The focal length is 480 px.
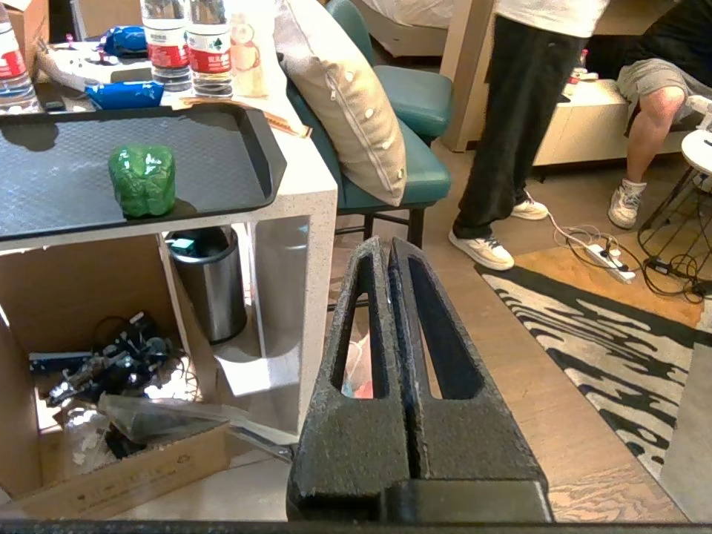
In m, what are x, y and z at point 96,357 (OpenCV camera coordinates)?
(-0.665, 0.232, 1.213)

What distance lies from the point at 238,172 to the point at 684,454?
4.870 ft

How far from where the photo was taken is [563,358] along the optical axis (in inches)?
62.74

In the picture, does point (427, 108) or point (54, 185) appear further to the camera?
point (427, 108)

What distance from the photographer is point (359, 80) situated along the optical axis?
0.93 m

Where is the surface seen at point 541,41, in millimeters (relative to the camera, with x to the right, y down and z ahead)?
(544, -664, 1421)

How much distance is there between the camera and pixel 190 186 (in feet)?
1.99

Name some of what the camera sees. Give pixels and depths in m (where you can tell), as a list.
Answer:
- open box (93, 416)
- metal bin (207, 282): 1.309 m

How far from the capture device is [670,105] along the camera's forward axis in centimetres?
193.6

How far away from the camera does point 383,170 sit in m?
1.07

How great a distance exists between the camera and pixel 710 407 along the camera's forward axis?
1509 mm

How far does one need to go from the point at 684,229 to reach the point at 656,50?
801mm

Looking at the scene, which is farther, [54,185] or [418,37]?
[418,37]

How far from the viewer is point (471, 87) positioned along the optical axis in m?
2.38

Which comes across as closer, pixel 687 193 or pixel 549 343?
pixel 549 343

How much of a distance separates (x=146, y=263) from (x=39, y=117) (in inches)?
24.54

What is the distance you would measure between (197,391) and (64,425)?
0.33 m

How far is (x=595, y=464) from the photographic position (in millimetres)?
1321
